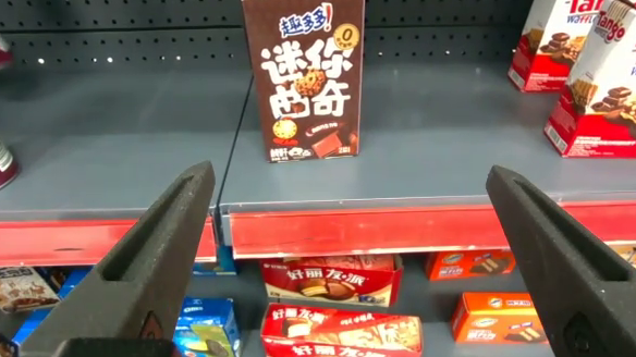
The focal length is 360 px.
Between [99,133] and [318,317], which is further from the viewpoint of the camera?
[318,317]

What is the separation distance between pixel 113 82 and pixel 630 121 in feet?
1.926

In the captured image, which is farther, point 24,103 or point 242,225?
point 24,103

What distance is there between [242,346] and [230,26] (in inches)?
20.04

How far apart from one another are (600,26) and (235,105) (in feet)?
1.199

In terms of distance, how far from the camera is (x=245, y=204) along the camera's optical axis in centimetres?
30.3

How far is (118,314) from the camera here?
6.7cm

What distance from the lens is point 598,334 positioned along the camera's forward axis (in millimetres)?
69

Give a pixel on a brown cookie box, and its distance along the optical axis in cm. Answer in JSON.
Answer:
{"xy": [304, 74], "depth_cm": 28.5}

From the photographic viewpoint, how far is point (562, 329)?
0.080 metres

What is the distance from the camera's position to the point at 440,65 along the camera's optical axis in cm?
49.3

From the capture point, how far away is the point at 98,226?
0.996 ft

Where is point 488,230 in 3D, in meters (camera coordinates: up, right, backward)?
(-0.045, 0.147, -0.299)

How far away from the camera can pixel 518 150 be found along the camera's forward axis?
348 mm

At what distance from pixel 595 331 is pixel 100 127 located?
0.460m

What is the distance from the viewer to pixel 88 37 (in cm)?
48.5

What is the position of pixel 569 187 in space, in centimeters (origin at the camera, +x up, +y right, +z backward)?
(-0.8, 22.2, -30.5)

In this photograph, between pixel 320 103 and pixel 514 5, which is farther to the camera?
pixel 514 5
